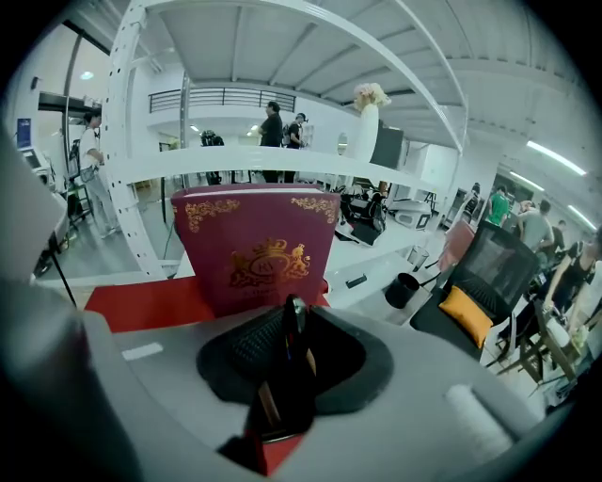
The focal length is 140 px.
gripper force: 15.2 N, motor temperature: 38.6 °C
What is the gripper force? The gripper force is 15.2 N.
what's the real distance the maroon box at (260, 240) to the point at (356, 281)
Give it in cm. Return JSON. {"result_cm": 81.2}
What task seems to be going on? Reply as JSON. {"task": "handling a maroon box-like object on a shelf with a gripper"}
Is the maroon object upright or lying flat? The maroon object is standing upright.
how far away is pixel (384, 216) from the camera in this shot
Give it in cm. Return JSON. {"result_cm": 80.6}
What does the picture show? A fisheye view from a gripper facing a maroon, gold-decorated box-like object on a white shelf, with people and chairs in a busy room behind.
